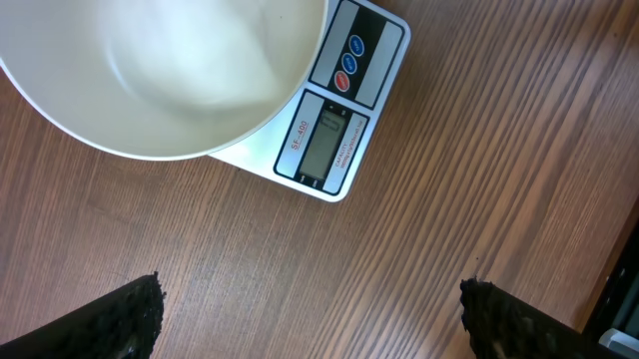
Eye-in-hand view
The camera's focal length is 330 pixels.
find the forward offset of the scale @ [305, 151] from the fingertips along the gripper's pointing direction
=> Roughly 16.4 centimetres.
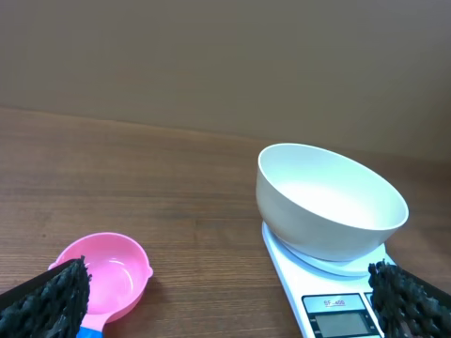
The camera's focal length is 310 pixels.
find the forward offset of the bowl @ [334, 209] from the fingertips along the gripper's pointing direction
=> Roughly 26.4 centimetres.
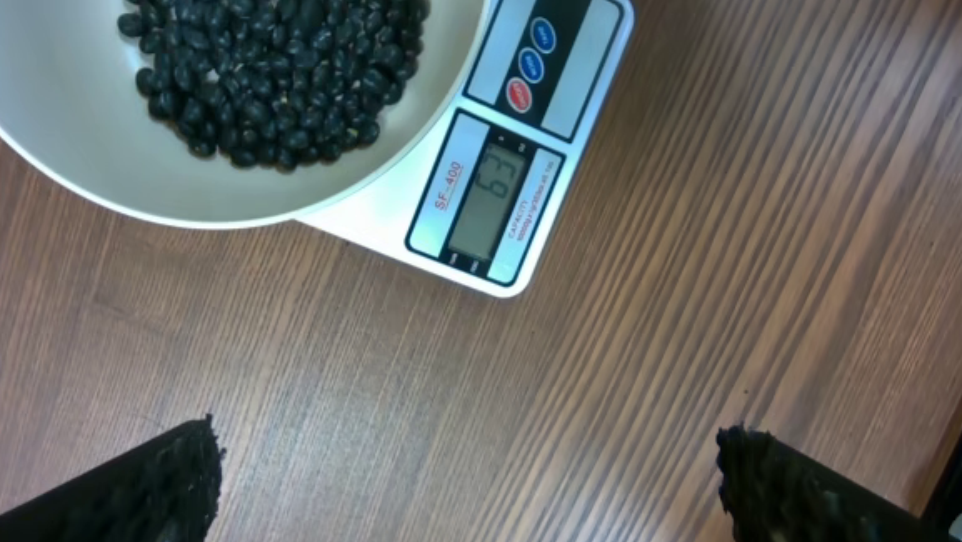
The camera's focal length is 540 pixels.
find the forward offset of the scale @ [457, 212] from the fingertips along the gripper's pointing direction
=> Roughly 16.4 centimetres.
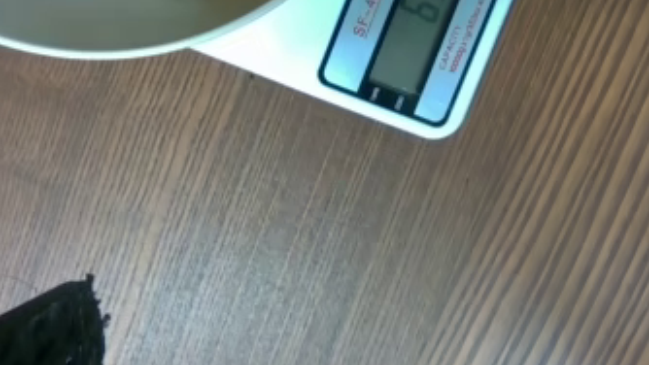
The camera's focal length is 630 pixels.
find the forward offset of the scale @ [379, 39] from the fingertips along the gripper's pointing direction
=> Roughly 16.4 centimetres.
